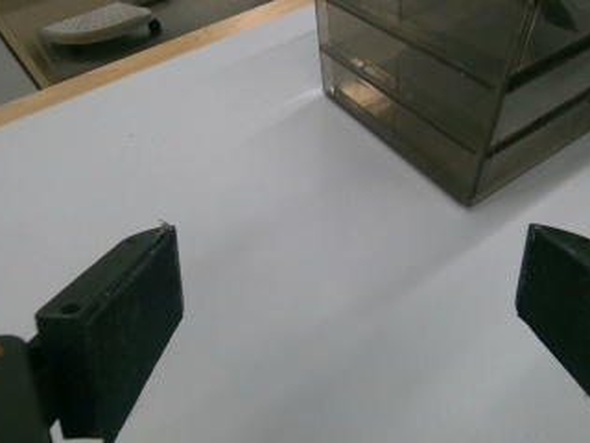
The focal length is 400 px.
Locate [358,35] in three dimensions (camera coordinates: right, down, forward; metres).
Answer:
(0.034, -0.098, 0.209)

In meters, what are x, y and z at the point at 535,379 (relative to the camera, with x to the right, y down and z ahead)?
(0.093, 0.061, 0.150)

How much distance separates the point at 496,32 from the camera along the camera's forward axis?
138 millimetres

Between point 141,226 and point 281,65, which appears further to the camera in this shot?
point 281,65

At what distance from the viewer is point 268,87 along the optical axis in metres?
0.293

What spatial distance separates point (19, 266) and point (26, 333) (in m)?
0.044

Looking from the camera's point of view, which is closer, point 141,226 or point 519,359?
point 519,359

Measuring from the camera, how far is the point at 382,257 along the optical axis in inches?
7.57

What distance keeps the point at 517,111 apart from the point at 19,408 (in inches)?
7.31

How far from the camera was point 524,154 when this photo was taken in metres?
0.198

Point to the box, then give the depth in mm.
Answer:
(485, 83), 153 mm

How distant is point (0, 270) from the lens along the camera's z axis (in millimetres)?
218

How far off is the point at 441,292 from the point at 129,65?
1.132ft

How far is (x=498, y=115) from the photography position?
0.514 ft

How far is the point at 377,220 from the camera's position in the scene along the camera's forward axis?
20.6 centimetres

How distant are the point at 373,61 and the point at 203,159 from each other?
117 millimetres

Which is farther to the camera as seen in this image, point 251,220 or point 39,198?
point 39,198

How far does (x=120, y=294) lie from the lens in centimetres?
7.2
